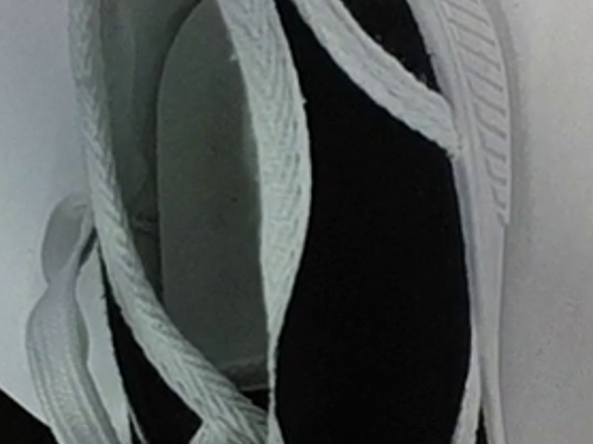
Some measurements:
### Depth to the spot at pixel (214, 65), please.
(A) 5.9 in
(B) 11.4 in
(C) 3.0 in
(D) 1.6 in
(A) 5.9 in

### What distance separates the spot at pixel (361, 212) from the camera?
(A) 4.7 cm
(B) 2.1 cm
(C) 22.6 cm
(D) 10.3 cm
(D) 10.3 cm

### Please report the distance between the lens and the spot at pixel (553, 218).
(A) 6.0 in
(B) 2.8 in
(A) 6.0 in

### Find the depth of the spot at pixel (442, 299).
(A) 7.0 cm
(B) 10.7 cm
(B) 10.7 cm

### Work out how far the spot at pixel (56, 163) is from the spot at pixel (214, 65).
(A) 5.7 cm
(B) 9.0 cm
(B) 9.0 cm

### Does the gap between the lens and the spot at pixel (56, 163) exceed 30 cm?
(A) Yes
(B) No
(B) No

